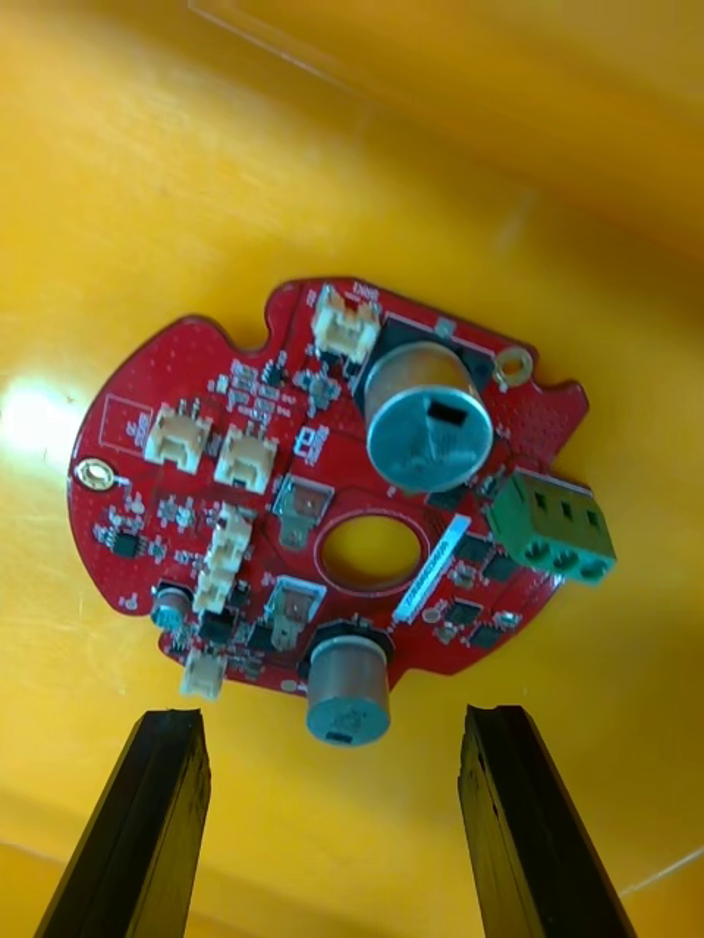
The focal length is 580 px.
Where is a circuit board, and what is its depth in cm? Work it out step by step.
Pixel: (135, 525)
Edges: (73, 451), (490, 509)
Apparent span = √((490 - 73)² + (509 - 451)²) = 421 px
True span ≈ 7.1 cm
Depth = focal length · true span / apparent span = 580 · 7.1 / 421 = 9.8 cm
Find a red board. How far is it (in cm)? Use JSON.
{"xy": [531, 428], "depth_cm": 9.2}
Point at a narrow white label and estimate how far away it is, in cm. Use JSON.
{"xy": [433, 567], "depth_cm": 10.7}
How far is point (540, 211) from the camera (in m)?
0.080
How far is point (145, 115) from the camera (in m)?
0.080
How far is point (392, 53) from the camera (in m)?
0.074
